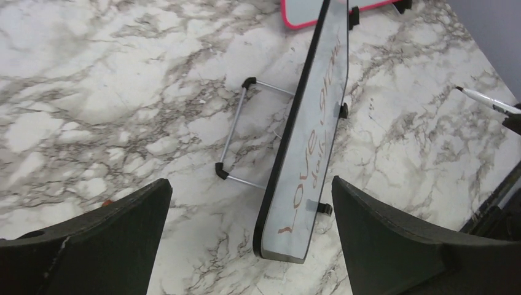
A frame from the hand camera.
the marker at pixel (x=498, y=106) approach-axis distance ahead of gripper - 13 cm
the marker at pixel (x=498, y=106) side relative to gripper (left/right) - Right
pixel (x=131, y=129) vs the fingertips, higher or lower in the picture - Higher
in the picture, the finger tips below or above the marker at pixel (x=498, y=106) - Below
